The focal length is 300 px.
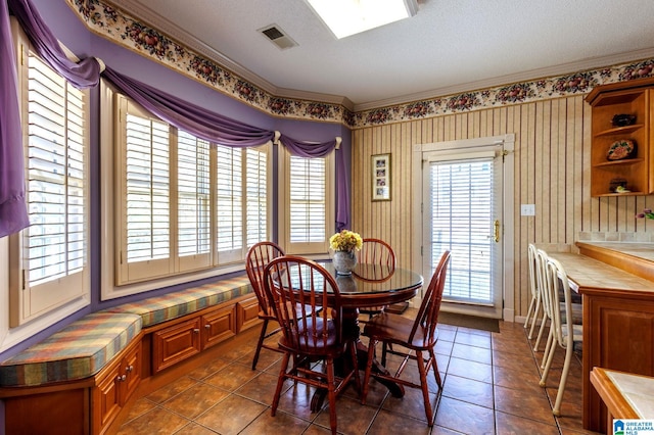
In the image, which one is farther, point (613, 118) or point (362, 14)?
point (613, 118)

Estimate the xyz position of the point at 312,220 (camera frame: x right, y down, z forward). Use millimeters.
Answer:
(-188, 32, 3838)

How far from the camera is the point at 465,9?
2.24m

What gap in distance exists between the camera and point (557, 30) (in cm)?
248

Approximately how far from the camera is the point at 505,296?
342 cm

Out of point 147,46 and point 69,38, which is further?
point 147,46

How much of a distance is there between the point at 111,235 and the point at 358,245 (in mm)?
1750

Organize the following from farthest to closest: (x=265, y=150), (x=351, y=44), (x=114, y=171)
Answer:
(x=265, y=150)
(x=351, y=44)
(x=114, y=171)

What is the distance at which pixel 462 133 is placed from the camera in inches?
142

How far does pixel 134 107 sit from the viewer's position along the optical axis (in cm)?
224

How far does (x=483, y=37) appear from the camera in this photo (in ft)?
8.46

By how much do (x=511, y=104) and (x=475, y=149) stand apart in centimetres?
59

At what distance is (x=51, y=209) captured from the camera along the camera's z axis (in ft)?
5.25

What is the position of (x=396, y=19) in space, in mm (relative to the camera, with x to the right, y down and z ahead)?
(519, -1466, 2244)

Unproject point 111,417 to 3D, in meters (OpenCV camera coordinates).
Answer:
(-1.13, 1.05, 1.59)

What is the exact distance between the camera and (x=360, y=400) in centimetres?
193

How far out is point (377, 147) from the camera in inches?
163

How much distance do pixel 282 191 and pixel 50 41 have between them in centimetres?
237

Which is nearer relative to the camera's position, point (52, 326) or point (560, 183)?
point (52, 326)

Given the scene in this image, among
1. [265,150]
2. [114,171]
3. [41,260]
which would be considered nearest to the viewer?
[41,260]

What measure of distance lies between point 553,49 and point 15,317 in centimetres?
426

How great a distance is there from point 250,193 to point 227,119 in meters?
0.78

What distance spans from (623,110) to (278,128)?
3.55 meters
